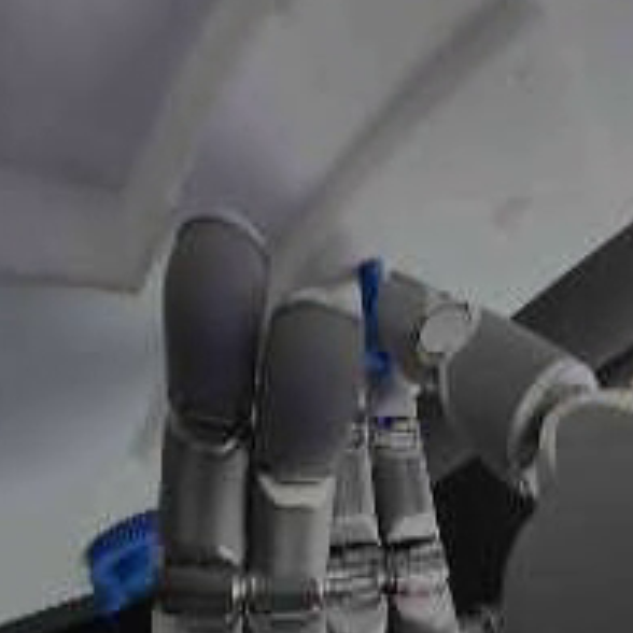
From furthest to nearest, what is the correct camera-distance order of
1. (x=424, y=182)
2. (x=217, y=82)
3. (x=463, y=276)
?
(x=463, y=276) → (x=424, y=182) → (x=217, y=82)

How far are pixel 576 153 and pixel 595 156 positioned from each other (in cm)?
1.2

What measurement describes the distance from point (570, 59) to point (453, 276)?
0.268 ft

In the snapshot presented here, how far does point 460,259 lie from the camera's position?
0.510 feet

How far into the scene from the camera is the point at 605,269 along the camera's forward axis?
22.7cm

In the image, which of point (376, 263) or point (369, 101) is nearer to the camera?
point (369, 101)

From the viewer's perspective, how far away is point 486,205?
133 millimetres

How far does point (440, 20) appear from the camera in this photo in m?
0.08

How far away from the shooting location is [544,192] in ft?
0.45

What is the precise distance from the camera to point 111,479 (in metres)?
0.17

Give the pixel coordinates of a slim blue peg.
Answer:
(373, 311)

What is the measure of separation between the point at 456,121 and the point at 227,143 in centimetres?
5.3

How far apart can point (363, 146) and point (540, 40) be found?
0.04 m

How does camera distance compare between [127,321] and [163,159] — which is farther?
[127,321]

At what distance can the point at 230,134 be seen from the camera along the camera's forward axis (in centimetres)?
8.7

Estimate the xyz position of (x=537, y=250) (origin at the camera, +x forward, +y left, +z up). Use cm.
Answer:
(17.1, -9.1, 2.7)

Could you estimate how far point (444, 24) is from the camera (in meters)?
0.08

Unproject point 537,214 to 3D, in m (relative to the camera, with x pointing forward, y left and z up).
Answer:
(0.147, -0.078, 0.034)
